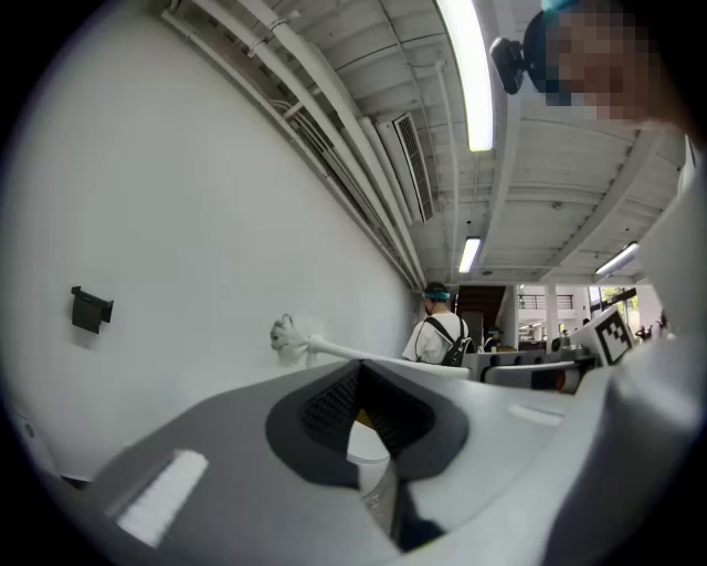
Prompt: Find the depth of the spot at (319, 182).
Response: 132.3 cm

Prompt: From the camera's point of view, which is nearer: the spot at (225, 227) or the spot at (467, 166)?
Response: the spot at (225, 227)

Prompt: Depth of the spot at (389, 200) from the viewer?
Response: 150.6 cm

Prompt: Quick one: depth of the spot at (274, 236)?
Response: 100.7 cm

Prompt: What's the z-distance of the spot at (288, 178) from the camera?
Response: 105.0 cm

